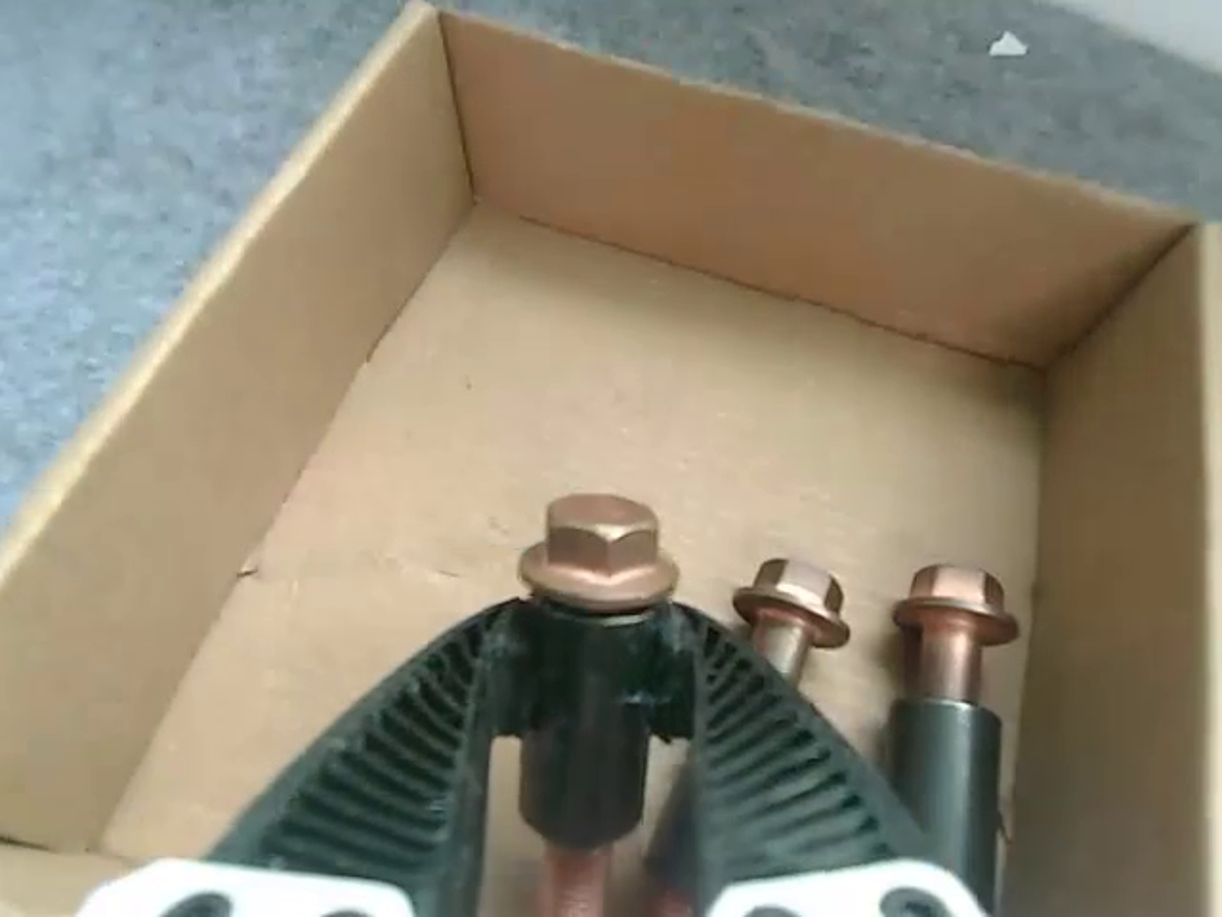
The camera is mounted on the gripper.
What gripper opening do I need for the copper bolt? 0.018 meters.
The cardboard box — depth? 0.147 meters.
